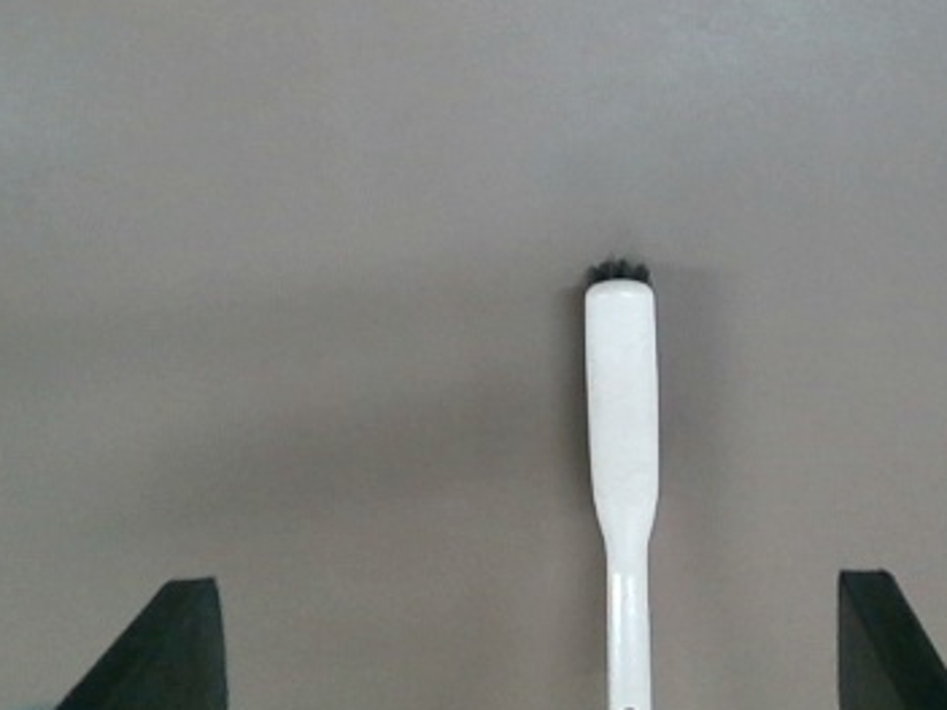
**What's the approach distance from the fingertips to the white component seen at (621, 303)?
(1) 9.3 cm (2) 19.6 cm (3) 41.3 cm**
3

**To center the gripper on the white component seen at (621, 303), go left or right?
(1) left (2) right**
2

